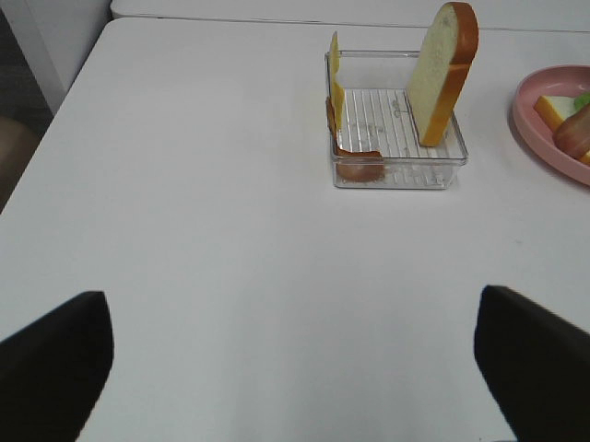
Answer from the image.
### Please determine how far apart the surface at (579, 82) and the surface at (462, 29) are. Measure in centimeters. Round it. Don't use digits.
Twenty-five centimetres.

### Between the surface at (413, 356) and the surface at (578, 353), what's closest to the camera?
The surface at (578, 353).

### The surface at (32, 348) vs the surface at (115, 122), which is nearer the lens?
The surface at (32, 348).

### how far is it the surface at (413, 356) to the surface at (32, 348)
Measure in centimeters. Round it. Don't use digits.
Thirty-three centimetres.

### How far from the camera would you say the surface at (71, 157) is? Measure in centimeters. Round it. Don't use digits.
Fifty centimetres.

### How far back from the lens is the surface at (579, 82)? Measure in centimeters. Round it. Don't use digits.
Fifty-nine centimetres.

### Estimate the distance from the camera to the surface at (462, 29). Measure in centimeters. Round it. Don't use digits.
Forty-four centimetres.

